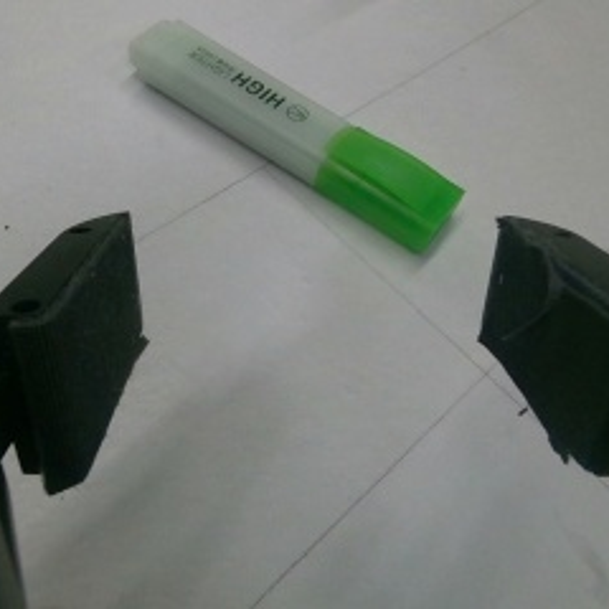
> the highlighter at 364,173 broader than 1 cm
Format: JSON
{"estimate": true}
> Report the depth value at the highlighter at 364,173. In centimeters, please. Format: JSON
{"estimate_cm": 16.1}
